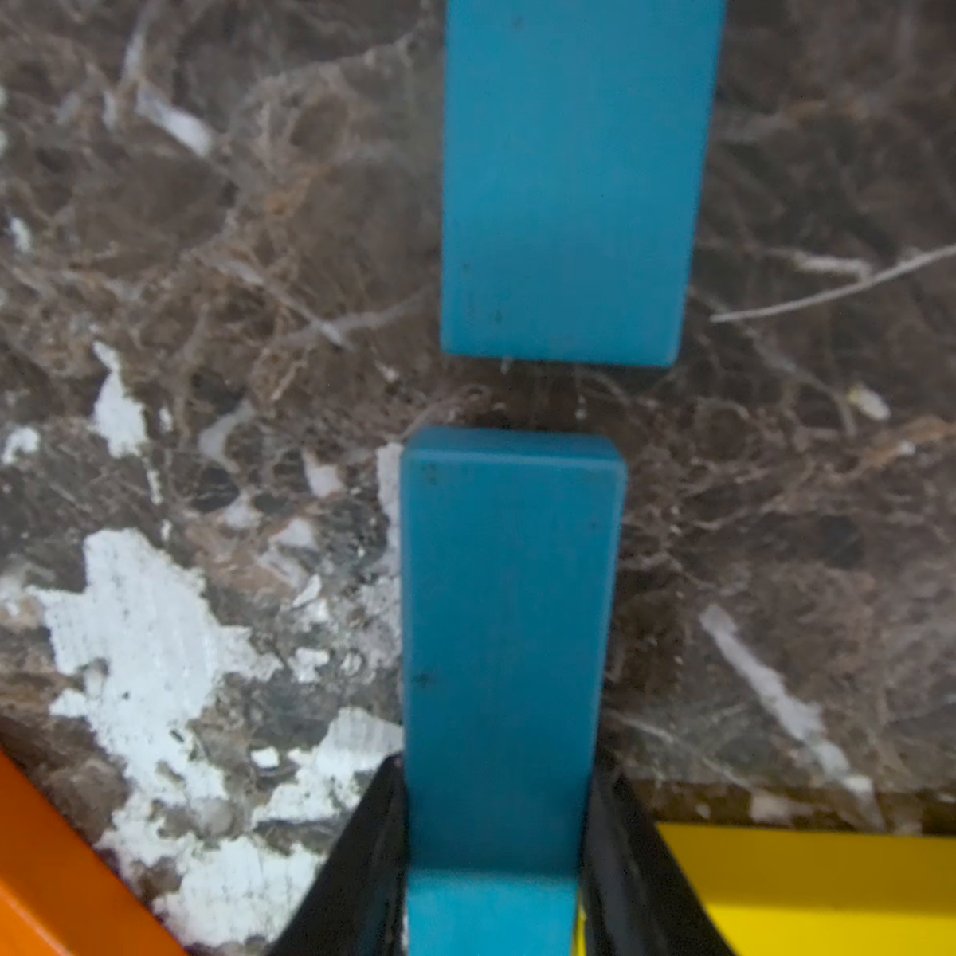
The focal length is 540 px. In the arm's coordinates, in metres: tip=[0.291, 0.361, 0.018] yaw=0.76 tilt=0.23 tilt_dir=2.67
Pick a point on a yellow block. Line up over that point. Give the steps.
Yellow block: at (815, 894)
Spot straight below the gripper: (497, 785)
Offset right in the picture ~ 0.054 m
Offset up in the picture ~ -0.011 m
Picture right, in the arm's axes = (cos(yaw), sin(yaw)) = (cos(0.76), sin(0.76)) = (0.725, 0.689)
Picture up, in the arm's axes = (-sin(yaw), cos(yaw)) = (-0.689, 0.725)
Move = offset right * picture right + offset up * picture up = 0.054 * (0.725, 0.689) + (-0.011) * (-0.689, 0.725) = (0.047, 0.029) m
Target = tip + move = (0.291, 0.361) + (0.047, 0.029) = (0.338, 0.390) m
Length of the move = sqrt(0.047**2 + 0.029**2) = 0.055 m
Lined up already (within 0.02 m)? 0.055 >= 0.02, so no
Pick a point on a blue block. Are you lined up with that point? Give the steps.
Blue block: at (576, 81)
Spot straight below the gripper: (497, 785)
Offset right in the picture ~ 0.009 m
Offset up in the picture ~ 0.096 m
Picture right, in the arm's axes = (cos(yaw), sin(yaw)) = (cos(0.76), sin(0.76)) = (0.725, 0.689)
Picture up, in the arm's axes = (-sin(yaw), cos(yaw)) = (-0.689, 0.725)
Move = offset right * picture right + offset up * picture up = 0.009 * (0.725, 0.689) + 0.096 * (-0.689, 0.725) = (-0.060, 0.076) m
Target = tip + move = (0.291, 0.361) + (-0.060, 0.076) = (0.231, 0.437) m
Length of the move = sqrt((-0.060)**2 + 0.076**2) = 0.097 m
Lined up (within 0.02 m)? 0.097 >= 0.02, so no
